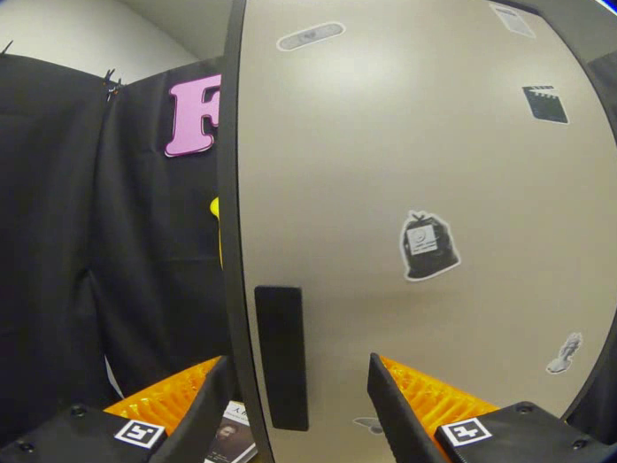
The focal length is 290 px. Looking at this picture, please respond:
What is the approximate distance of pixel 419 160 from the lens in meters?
0.185

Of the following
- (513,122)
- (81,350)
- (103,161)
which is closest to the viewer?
(513,122)

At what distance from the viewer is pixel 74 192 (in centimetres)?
73.4

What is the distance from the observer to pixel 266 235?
211 mm

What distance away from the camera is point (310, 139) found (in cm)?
20.0

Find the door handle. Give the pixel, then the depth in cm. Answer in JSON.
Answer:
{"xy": [281, 358], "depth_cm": 20.4}

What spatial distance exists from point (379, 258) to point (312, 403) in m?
0.158

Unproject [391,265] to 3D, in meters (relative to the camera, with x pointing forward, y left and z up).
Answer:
(0.193, -0.059, -0.027)

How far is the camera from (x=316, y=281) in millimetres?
204

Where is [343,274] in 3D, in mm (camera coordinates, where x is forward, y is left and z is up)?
(200, -25, -35)

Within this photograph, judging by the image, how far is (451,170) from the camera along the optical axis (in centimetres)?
18.1

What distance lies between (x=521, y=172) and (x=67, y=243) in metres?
1.024

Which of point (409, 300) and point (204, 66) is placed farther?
point (204, 66)

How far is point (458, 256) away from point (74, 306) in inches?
37.37

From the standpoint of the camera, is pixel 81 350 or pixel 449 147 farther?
pixel 81 350

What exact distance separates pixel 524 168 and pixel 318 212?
16.9 centimetres

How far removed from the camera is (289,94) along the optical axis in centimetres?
20.2

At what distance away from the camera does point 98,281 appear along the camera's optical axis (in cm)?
89.5
